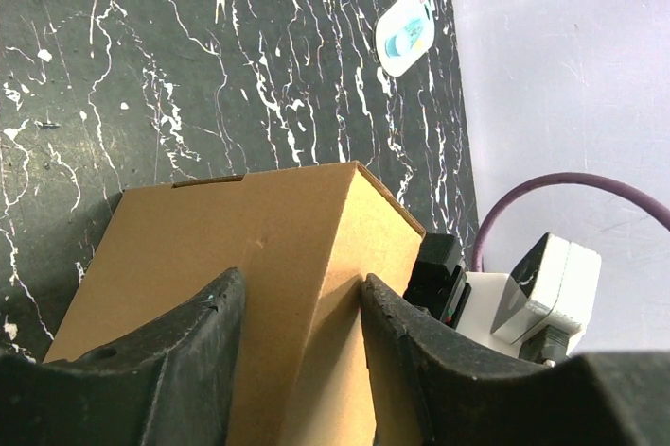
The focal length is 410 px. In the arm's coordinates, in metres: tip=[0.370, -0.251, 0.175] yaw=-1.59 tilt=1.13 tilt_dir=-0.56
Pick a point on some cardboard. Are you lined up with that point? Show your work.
Cardboard: at (309, 226)
Going straight down, the gripper lands at: (300, 279)
Offset right in the image ≈ -0.005 m (as if seen from straight overhead; perspective puts the point's pixel right of the landing spot)
Offset up in the image ≈ 0.019 m
Image right, in the arm's axes = (cos(yaw), sin(yaw)) = (cos(-1.59), sin(-1.59)) = (-0.019, -1.000)
Image up, in the arm's axes = (-sin(yaw), cos(yaw)) = (1.000, -0.019)
Move = offset right × image right + offset up × image up = -0.005 × (-0.019, -1.000) + 0.019 × (1.000, -0.019) = (0.019, 0.005) m
Target = tip + move = (0.370, -0.251) + (0.019, 0.005) = (0.389, -0.246) m
Distance to move = √(0.019² + 0.005²) = 0.01965 m
Lined up (within 0.02 m)? 0.01965 < 0.02, so yes
